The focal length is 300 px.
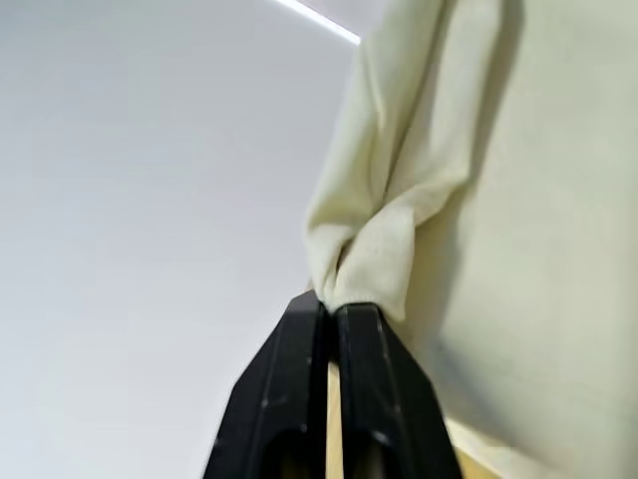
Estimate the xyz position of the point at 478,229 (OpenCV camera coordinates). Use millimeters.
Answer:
(56, -11, 108)

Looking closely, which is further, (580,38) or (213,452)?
(580,38)

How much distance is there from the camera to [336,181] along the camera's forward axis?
4.03 inches

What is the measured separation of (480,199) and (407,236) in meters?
0.043

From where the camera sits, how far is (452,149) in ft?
0.372

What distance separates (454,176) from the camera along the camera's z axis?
0.368 feet

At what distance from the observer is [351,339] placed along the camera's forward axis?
66 millimetres

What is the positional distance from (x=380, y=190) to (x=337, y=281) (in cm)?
4.3

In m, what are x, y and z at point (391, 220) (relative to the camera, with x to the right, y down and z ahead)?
(0.021, -0.012, 0.092)

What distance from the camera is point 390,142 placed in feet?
0.356

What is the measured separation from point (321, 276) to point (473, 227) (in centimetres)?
6.2

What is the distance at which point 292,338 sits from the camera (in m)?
0.068

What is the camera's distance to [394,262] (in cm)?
8.4

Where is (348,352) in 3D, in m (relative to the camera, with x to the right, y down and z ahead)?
(0.005, 0.020, 0.064)

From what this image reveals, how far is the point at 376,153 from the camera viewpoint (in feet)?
0.349

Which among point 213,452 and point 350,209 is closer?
point 213,452

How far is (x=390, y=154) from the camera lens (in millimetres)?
110

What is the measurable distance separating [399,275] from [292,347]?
0.036 meters
